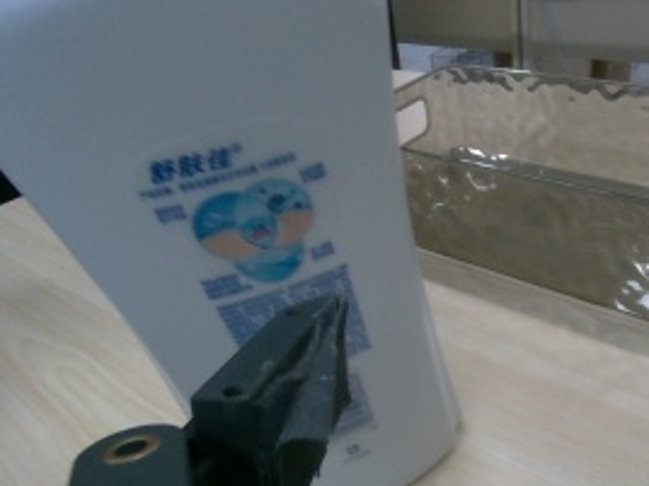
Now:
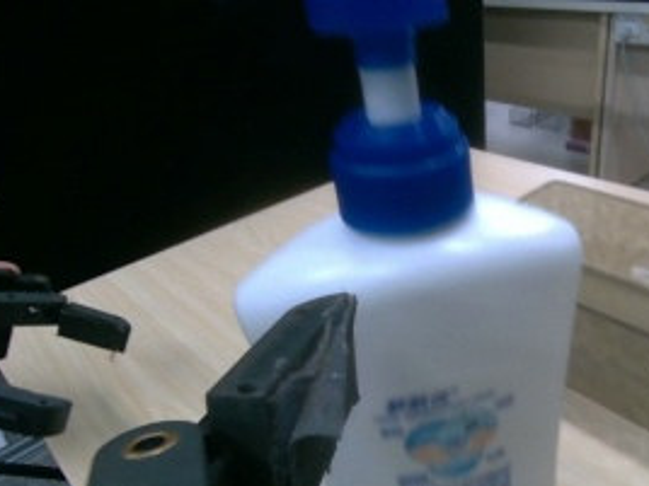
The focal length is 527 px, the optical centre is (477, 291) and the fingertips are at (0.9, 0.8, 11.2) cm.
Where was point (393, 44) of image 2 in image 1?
out of view
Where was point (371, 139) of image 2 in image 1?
out of view
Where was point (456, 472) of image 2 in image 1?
[275, 274]
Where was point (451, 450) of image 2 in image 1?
[258, 240]
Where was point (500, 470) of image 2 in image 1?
[334, 273]
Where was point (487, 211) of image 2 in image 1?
out of view
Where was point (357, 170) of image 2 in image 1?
out of view
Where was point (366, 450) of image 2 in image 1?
[146, 242]
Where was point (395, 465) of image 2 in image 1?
[192, 264]
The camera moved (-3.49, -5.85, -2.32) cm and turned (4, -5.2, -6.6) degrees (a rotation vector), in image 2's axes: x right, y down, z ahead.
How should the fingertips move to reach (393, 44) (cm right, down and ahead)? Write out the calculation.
Match in image 1: out of view, so can't triangulate
Depth by eye ~ 11.9 cm
Right of the camera = (x - centre x) * depth / focal length = (393 - 477) * 11.9 / 527 = -1.9 cm
Down from the camera = (y - centre y) * depth / focal length = (44 - 291) * 11.9 / 527 = -5.6 cm
Offset = (right, down, depth) - fingertips = (-1.9, -5.6, 11.9) - (0.9, 0.8, 11.2) = (-2.8, -6.4, 0.7) cm
If I closed now, would that point be between the fingertips? no
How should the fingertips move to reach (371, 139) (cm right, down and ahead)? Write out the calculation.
Match in image 1: out of view, so can't triangulate
Depth by eye ~ 12.7 cm
Right of the camera = (x - centre x) * depth / focal length = (371 - 477) * 12.7 / 527 = -2.6 cm
Down from the camera = (y - centre y) * depth / focal length = (139 - 291) * 12.7 / 527 = -3.7 cm
Offset = (right, down, depth) - fingertips = (-2.6, -3.7, 12.7) - (0.9, 0.8, 11.2) = (-3.5, -4.5, 1.5) cm
If I closed now, would that point be between the fingertips? no
